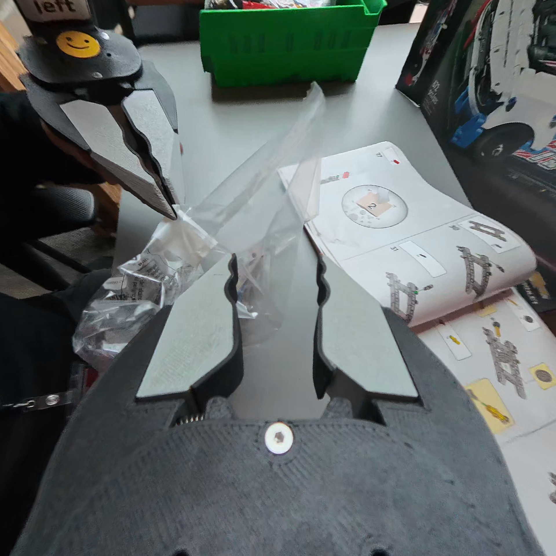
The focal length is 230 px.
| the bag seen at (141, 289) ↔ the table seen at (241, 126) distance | 369 millimetres |
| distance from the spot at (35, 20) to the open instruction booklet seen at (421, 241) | 371 millimetres |
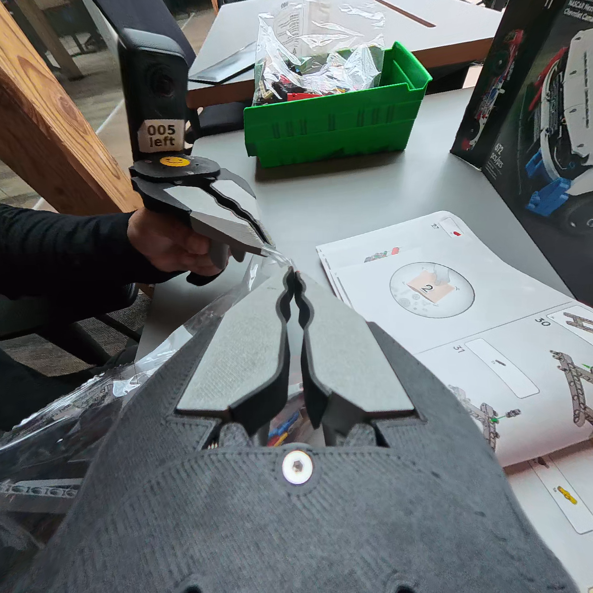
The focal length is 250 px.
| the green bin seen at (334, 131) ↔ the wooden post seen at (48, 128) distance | 708 millimetres |
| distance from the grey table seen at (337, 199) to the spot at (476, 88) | 240 millimetres |
